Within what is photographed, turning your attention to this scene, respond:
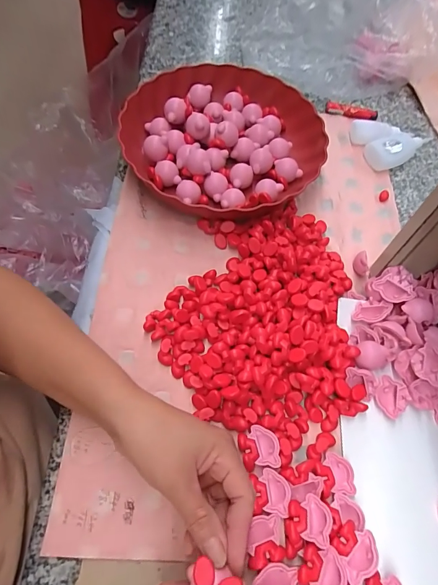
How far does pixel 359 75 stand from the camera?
1.819 feet

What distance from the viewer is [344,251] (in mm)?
417

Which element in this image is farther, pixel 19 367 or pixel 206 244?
pixel 206 244

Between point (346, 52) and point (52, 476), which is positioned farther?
point (346, 52)

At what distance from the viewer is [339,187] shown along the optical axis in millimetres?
471

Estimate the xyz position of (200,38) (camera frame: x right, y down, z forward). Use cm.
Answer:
(-2.9, -40.6, 60.8)

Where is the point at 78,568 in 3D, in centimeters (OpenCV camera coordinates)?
(-11.0, 21.7, 26.9)

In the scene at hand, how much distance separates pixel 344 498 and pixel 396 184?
395 mm

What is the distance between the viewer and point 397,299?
0.35m

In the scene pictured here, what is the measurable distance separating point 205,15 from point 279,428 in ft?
2.21

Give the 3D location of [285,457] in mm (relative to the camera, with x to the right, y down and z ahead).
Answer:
(59, 147, 307)

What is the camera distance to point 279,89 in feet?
1.61

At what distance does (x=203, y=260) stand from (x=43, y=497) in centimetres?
26.9

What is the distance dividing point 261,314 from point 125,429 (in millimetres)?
164

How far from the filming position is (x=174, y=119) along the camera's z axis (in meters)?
0.47

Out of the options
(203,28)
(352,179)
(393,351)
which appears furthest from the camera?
(203,28)

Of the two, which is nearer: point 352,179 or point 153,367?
point 153,367

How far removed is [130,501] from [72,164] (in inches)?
34.04

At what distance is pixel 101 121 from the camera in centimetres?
109.5

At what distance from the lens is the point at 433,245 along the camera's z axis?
33.4 cm

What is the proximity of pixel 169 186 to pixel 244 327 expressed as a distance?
20.7cm

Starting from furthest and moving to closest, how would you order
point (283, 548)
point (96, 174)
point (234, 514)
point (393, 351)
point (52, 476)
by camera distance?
point (96, 174) → point (393, 351) → point (52, 476) → point (283, 548) → point (234, 514)

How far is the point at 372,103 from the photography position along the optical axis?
55.3 cm
